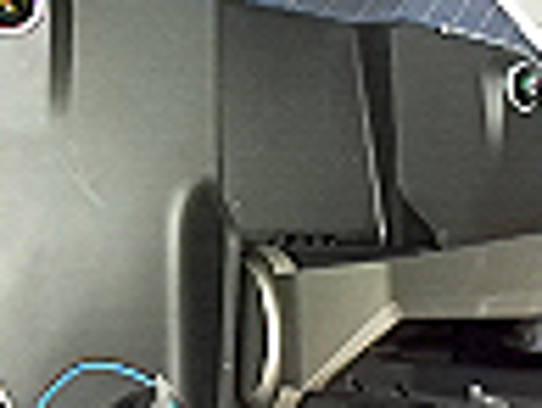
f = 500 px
As far as I can tell, the spot at 444,198 is 54 cm from the camera.
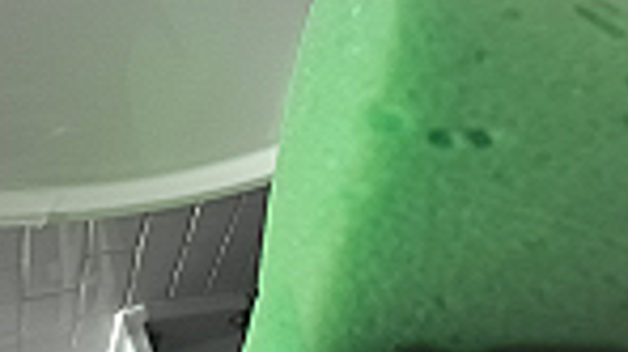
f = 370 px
As far as I can tell, the spot at 142,286 is 70 cm from the camera.
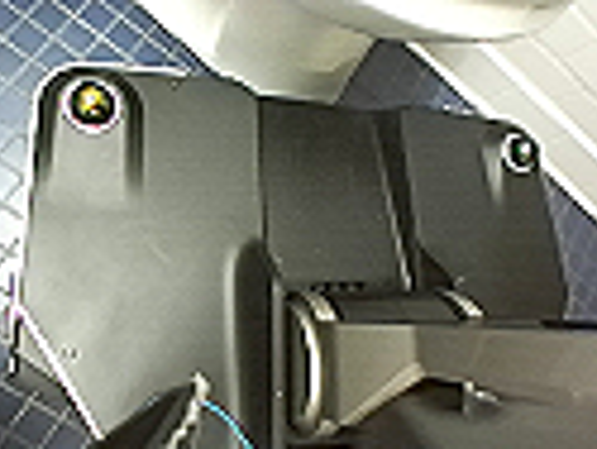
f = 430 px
As far as I can tell, the spot at 370,88 is 91 cm from the camera.
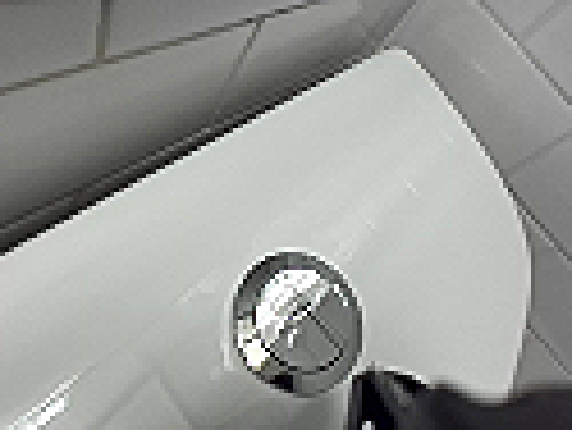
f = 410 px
As far as I can tell, the spot at 66,322 is 14 cm from the camera.
